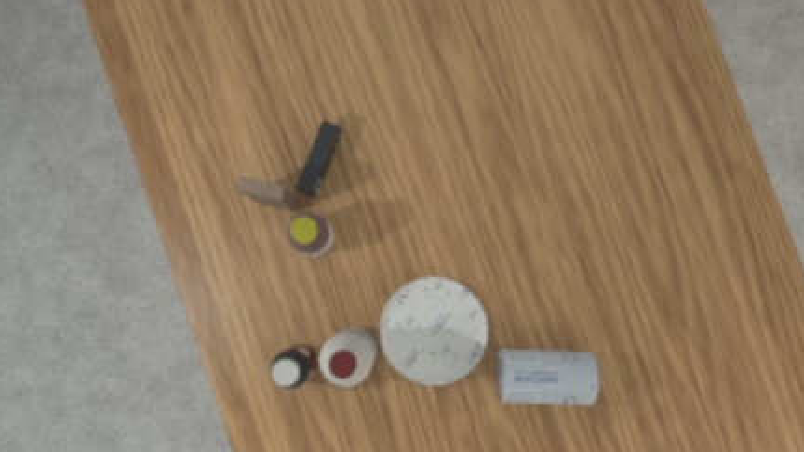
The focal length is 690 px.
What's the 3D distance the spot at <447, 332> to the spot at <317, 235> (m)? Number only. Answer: 0.223
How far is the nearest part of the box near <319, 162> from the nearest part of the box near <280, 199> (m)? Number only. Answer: 0.008
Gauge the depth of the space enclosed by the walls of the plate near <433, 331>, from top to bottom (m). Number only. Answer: 0.008
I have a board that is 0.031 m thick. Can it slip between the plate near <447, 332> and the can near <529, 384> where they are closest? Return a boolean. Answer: False
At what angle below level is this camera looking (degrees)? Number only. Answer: 85
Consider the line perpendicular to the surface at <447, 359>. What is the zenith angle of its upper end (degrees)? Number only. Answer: 0
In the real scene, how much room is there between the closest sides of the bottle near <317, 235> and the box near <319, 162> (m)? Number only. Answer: 0.026
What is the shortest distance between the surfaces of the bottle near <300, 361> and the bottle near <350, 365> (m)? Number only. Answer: 0.018
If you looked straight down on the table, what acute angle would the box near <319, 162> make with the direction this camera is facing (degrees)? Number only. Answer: 16
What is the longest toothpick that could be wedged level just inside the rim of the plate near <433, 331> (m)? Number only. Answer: 0.137
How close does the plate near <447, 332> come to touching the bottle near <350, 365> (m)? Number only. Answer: 0.008
